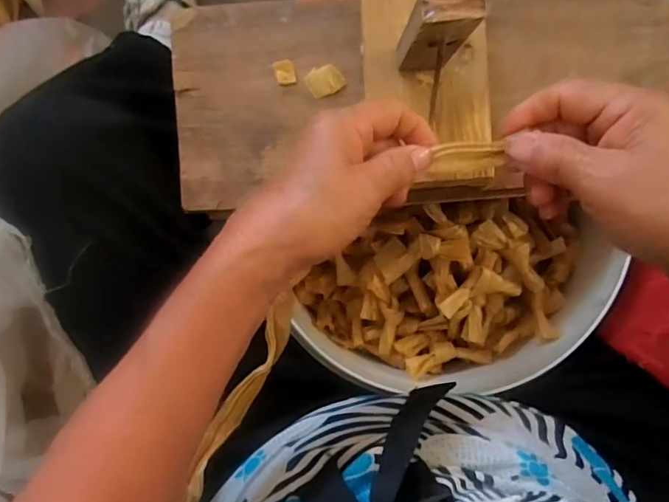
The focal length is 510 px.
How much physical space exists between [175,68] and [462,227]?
263mm

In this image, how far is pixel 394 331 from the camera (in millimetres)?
461

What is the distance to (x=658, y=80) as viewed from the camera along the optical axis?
0.38 metres

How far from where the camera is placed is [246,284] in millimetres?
252

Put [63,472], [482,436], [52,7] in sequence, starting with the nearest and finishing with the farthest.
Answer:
[63,472] < [482,436] < [52,7]

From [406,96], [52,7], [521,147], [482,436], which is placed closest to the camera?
[521,147]

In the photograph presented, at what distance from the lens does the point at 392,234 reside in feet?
1.47

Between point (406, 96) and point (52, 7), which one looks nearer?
point (406, 96)

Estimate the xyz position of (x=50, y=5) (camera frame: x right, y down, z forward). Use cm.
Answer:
(-41.1, -35.5, 73.5)

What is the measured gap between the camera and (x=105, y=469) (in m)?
0.24

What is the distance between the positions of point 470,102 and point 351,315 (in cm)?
21.6

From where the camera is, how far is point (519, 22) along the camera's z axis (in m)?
0.38

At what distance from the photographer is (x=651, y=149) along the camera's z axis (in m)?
0.24

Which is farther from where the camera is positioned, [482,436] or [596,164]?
[482,436]

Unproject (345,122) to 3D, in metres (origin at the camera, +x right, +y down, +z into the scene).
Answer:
(0.006, -0.067, 0.266)

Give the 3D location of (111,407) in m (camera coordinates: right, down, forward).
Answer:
(-0.109, 0.077, 0.249)

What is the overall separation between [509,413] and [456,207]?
0.17 meters

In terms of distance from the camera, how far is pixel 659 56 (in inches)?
15.01

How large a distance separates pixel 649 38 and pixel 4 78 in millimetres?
517

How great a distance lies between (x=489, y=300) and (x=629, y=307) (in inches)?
4.18

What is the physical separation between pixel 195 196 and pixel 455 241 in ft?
0.71

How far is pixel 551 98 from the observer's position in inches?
10.83
